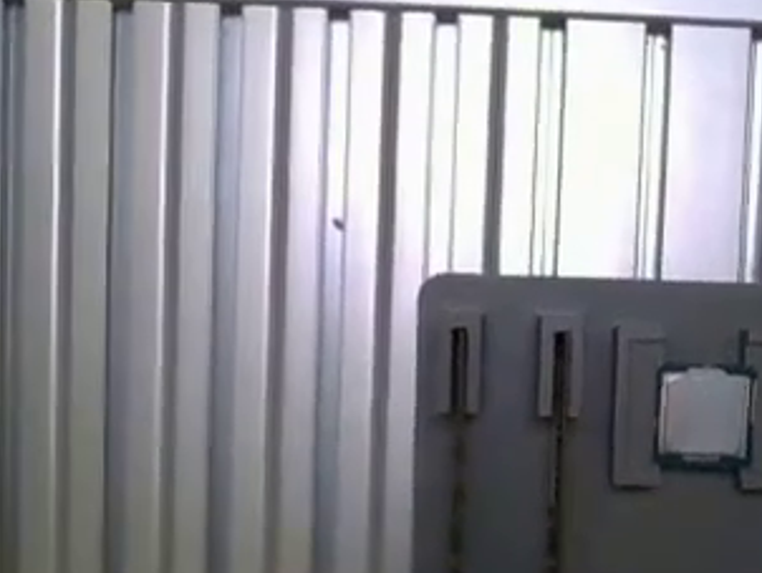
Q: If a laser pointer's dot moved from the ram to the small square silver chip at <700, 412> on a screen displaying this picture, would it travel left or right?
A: right
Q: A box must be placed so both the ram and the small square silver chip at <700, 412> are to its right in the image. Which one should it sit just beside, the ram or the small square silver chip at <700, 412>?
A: the ram
